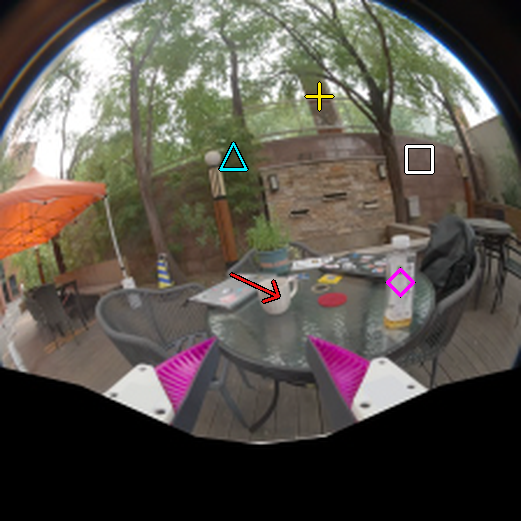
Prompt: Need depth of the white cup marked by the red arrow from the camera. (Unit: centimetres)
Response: Roughly 53 centimeters

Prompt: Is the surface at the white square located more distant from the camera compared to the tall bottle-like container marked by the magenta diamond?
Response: Yes

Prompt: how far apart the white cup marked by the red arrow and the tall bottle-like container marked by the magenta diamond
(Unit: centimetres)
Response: Roughly 31 centimeters

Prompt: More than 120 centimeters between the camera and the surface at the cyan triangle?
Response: Yes

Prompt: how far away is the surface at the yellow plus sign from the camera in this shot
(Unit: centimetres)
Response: Roughly 291 centimeters

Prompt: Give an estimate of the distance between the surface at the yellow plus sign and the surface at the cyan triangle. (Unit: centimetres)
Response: Roughly 225 centimeters

